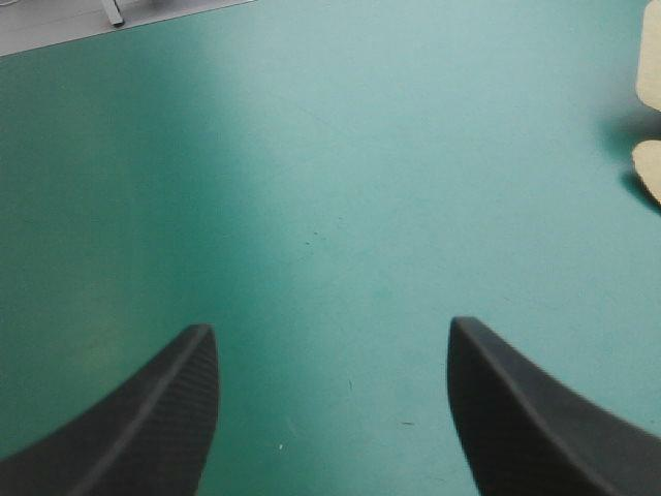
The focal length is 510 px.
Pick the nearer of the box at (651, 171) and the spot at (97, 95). The box at (651, 171) is closer to the camera.
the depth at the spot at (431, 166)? It's about 50.2 cm away.
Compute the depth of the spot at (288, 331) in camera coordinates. That's 41.7 cm.
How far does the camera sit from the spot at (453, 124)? Looks like 53.1 cm.
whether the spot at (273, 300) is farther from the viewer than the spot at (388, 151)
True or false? false
